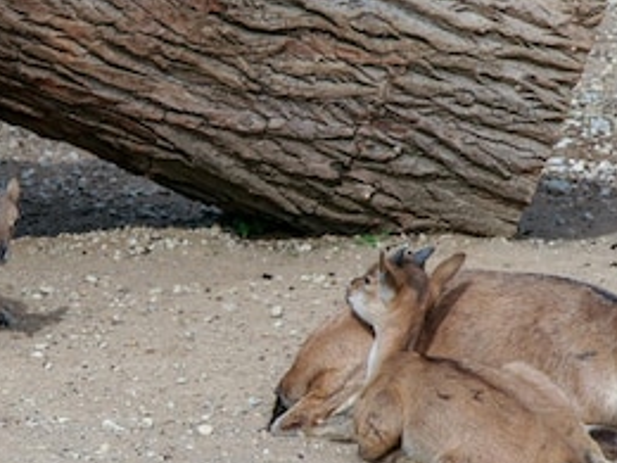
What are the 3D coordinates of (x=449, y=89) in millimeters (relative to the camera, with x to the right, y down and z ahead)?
(654, -660, 19510)

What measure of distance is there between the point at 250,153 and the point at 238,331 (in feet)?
5.89

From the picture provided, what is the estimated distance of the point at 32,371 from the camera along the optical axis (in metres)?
16.8

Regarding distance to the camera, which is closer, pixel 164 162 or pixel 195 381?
pixel 195 381

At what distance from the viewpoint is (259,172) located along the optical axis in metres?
19.8

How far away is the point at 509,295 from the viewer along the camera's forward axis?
16.0 m

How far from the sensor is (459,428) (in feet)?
46.4

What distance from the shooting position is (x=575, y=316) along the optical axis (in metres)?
15.6

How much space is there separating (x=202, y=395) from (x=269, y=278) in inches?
133

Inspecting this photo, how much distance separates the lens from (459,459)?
14.1 meters

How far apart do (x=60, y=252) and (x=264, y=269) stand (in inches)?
48.9

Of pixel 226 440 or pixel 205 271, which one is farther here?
pixel 205 271

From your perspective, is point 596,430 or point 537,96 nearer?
point 596,430

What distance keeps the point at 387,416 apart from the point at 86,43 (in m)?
4.79

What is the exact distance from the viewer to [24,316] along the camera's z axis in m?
18.8

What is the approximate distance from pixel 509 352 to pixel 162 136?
4.19 metres

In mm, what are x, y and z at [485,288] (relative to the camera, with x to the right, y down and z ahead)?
(680, 219, 16196)

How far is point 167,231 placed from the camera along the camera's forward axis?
69.1 ft

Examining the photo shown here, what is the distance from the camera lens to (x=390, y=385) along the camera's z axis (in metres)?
14.5

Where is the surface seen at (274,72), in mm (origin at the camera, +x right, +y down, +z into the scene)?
(-158, -729, 19285)

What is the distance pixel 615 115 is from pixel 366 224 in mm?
5068
